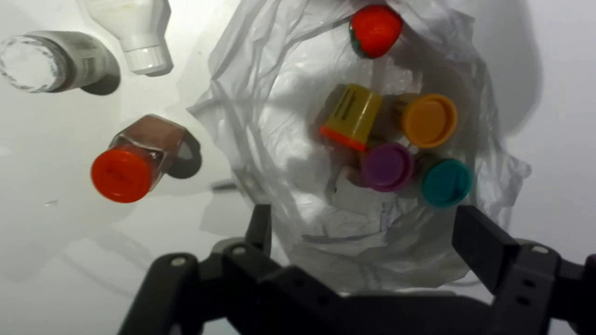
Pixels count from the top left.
Prompt: Could you estimate how far the red strawberry at pixel (377, 30) is from the camera?
a. 0.301 m
b. 0.156 m
Response: a

Prompt: Could you estimate how far the yellow tub at pixel (355, 114) is from the camera?
a. 0.189 m
b. 0.109 m
c. 0.328 m
Response: c

Prompt: What's the minimum gripper opening that fits around the yellow tub at pixel (355, 114)?
a. 0.066 m
b. 0.017 m
c. 0.042 m
d. 0.027 m
Response: c

Prompt: Work out how long the yellow tub at pixel (355, 114) is.
a. 0.025 m
b. 0.059 m
c. 0.016 m
d. 0.038 m
Response: b

